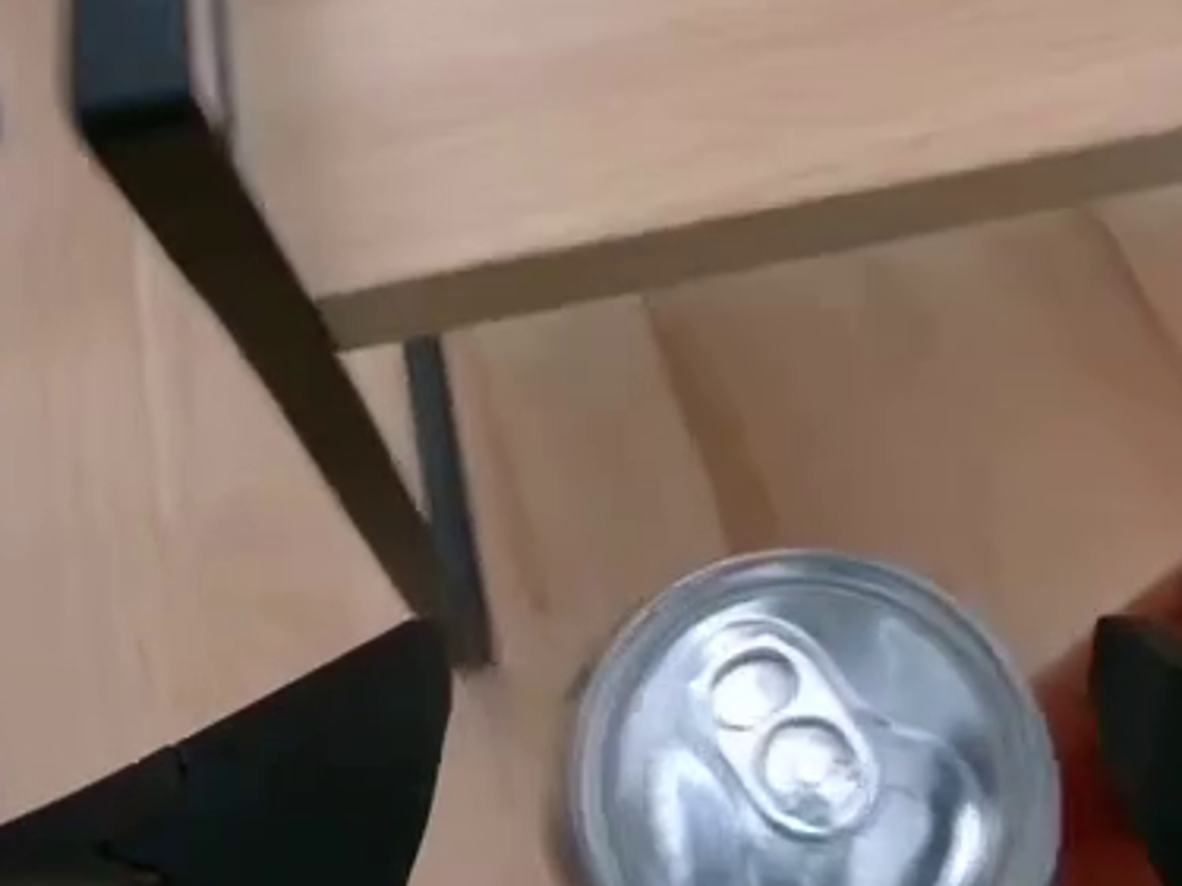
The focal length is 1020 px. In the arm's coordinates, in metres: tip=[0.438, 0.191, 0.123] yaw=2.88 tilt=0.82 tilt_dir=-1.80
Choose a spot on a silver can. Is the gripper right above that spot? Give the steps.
Silver can: pixel (814, 770)
Where the gripper would land: (772, 689)
Gap right in the picture ≈ 0.005 m
Gap up in the picture ≈ -0.009 m
Picture right, in the arm's axes = (cos(yaw), sin(yaw)) = (cos(2.88), sin(2.88)) = (-0.966, 0.259)
Picture up, in the arm's axes = (-sin(yaw), cos(yaw)) = (-0.259, -0.966)
Move = gap right · picture right + gap up · picture up = 0.005 · (-0.966, 0.259) + (-0.009) · (-0.259, -0.966) = (-0.002, 0.010) m
Target = tip + move = (0.438, 0.191) + (-0.002, 0.010) = (0.436, 0.201) m
Length of the move = √((-0.002)² + 0.010²) = 0.010 m
Lined up (within 0.02 m)? 0.010 < 0.02, so yes
